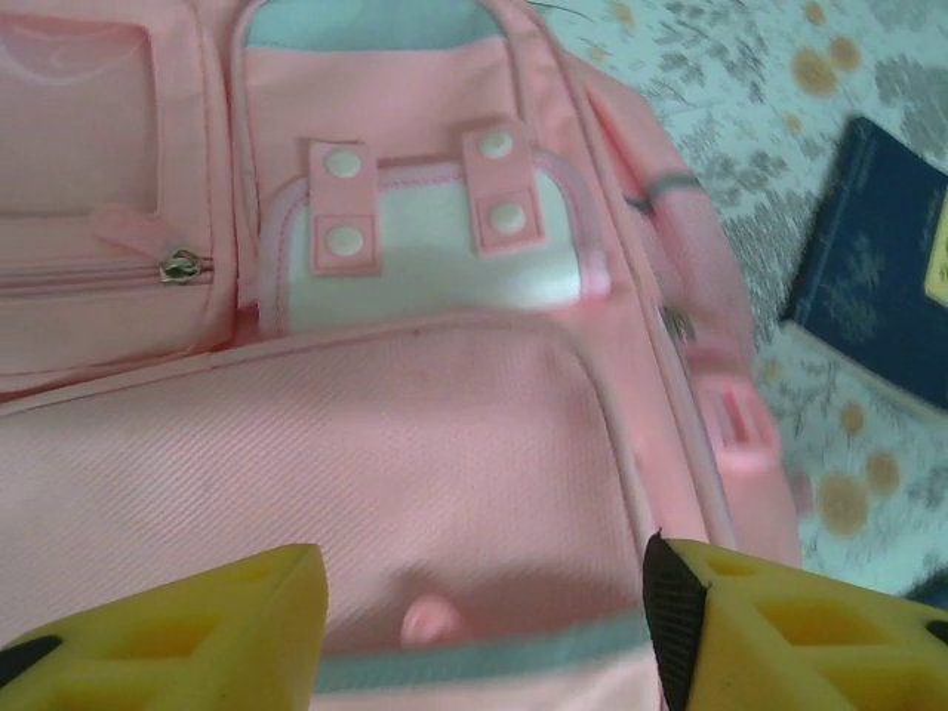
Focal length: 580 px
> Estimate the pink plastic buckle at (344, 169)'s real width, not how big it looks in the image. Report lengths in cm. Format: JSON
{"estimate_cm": 2.4}
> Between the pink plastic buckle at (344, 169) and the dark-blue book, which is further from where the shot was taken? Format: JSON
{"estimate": "dark-blue book"}
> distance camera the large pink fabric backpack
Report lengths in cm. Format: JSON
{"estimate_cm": 20.2}
